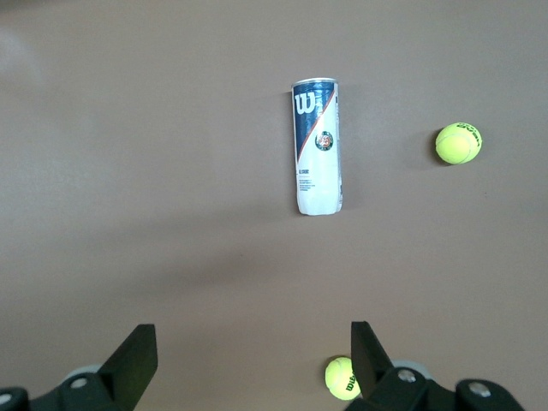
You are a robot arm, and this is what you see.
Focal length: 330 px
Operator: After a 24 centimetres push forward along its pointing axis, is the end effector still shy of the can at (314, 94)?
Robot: yes
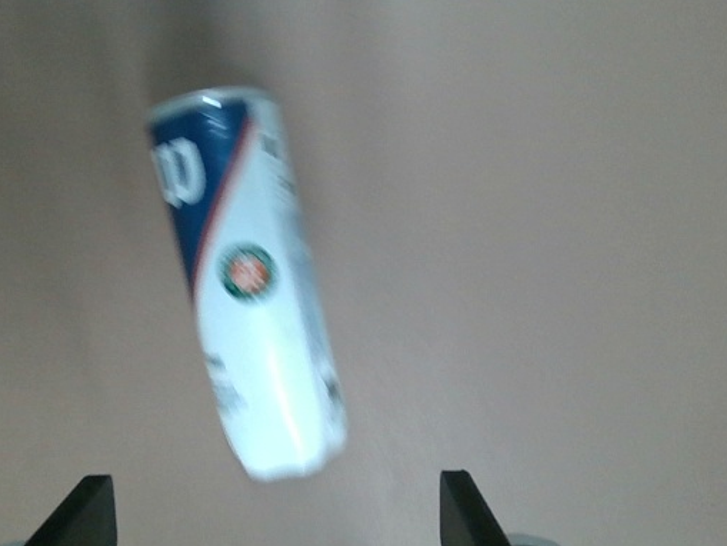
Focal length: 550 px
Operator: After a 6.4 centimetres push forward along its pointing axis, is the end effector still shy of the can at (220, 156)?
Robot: yes
